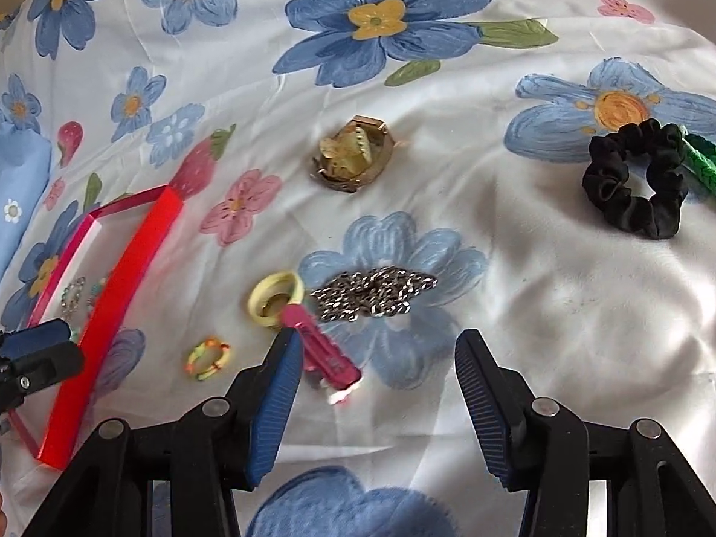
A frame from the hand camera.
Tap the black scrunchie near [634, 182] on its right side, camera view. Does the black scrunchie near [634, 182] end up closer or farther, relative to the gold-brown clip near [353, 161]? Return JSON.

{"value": "closer"}

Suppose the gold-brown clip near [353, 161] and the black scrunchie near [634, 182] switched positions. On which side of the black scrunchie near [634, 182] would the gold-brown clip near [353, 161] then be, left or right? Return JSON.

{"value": "right"}

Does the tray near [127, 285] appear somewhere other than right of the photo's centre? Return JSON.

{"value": "yes"}

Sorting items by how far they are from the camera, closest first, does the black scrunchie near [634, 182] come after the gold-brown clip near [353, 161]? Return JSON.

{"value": "no"}

